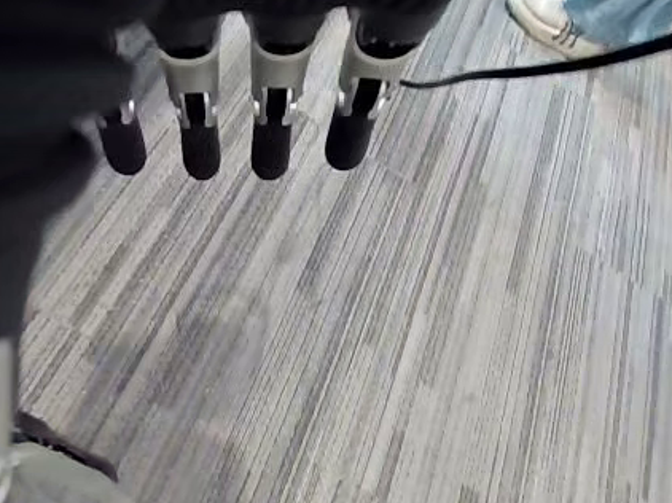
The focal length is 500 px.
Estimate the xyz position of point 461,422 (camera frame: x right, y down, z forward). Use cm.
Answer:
(16.9, 23.8, 71.5)

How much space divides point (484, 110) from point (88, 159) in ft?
3.308

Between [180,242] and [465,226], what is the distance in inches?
18.66

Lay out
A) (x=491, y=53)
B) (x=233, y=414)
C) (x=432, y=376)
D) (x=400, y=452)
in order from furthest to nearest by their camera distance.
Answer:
(x=491, y=53) → (x=432, y=376) → (x=400, y=452) → (x=233, y=414)

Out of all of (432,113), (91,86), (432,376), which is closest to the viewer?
(91,86)

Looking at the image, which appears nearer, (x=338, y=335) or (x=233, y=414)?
(x=233, y=414)

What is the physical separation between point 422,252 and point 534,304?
21.1 centimetres

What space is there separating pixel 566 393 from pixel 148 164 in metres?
0.712

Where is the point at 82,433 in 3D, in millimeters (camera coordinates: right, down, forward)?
(-276, 200, 504)

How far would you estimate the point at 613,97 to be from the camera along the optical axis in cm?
119.2

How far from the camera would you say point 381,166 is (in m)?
0.841

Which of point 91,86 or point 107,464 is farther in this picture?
point 107,464

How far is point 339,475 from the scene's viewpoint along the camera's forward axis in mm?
606

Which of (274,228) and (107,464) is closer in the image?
(107,464)

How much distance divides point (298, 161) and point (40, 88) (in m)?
0.726

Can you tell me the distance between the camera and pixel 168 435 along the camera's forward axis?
0.540m

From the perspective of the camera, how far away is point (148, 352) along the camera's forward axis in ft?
1.861

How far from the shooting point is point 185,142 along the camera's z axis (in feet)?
0.563

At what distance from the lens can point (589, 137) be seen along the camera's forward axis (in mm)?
1100

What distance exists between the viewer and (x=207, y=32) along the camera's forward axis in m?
0.117

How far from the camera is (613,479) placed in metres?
0.796

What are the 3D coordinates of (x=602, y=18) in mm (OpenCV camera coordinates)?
(530, -470, 1128)

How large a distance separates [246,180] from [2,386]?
25.36 inches
